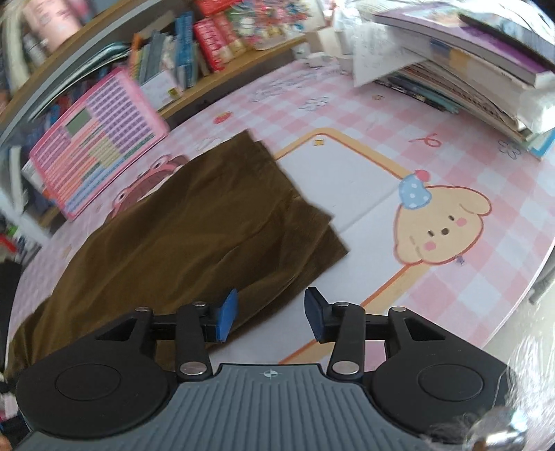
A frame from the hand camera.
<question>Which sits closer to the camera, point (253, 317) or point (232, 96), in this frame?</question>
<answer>Point (253, 317).</answer>
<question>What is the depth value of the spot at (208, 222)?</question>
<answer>25.5 centimetres.</answer>
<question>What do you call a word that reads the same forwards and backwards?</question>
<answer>A palindrome</answer>
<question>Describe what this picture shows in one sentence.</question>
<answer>A black gripper reaches toward a dark brown piece of fabric lying on a pink checked table covering with cartoon bear prints, with books and papers around the edges.</answer>
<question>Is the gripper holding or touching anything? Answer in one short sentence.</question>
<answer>The gripper's fingers are open and don't appear to be holding anything, though they are close to the brown cloth.</answer>
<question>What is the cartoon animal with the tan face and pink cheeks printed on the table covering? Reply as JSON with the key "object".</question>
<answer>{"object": "cartoon bear face"}</answer>
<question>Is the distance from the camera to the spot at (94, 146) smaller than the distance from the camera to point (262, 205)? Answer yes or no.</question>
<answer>No.</answer>
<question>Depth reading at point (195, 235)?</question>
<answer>25.1 centimetres.</answer>
